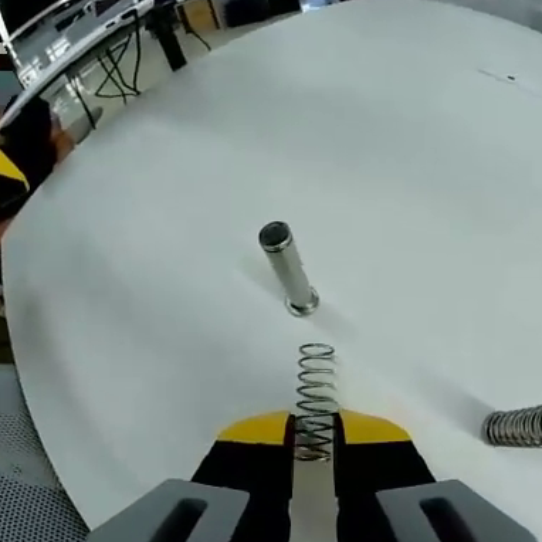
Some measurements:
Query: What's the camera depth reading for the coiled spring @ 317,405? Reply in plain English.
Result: The estimated depth of the coiled spring @ 317,405 from the camera is 0.125 m.
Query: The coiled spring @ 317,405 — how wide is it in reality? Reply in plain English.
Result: The coiled spring @ 317,405 is roughly 0.018 m across.
